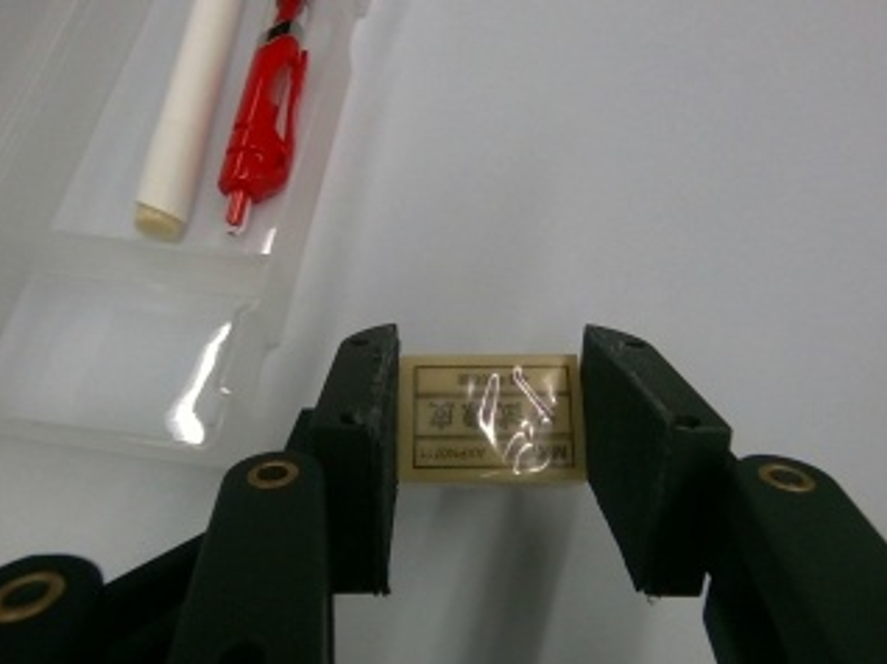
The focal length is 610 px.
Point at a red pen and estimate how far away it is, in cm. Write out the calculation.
Position in the image: (263, 118)
Edge pixels: (241, 106), (297, 122)
Apparent size = sqrt((297 - 241)**2 + (122 - 106)**2) = 58 px
Actual size ~ 1.5 cm
Depth = focal length * actual size / apparent size = 610 * 1.5 / 58 = 15.8 cm
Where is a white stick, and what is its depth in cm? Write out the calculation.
Position in the image: (191, 115)
Edge pixels: (160, 110), (211, 123)
Apparent size = sqrt((211 - 160)**2 + (123 - 110)**2) = 53 px
Actual size ~ 1.3 cm
Depth = focal length * actual size / apparent size = 610 * 1.3 / 53 = 15.0 cm
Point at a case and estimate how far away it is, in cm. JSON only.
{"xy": [110, 280], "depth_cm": 15.1}
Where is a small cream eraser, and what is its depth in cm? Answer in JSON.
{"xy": [489, 419], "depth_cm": 9.7}
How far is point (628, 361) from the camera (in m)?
0.09
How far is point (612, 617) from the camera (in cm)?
11.8
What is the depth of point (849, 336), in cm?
13.8
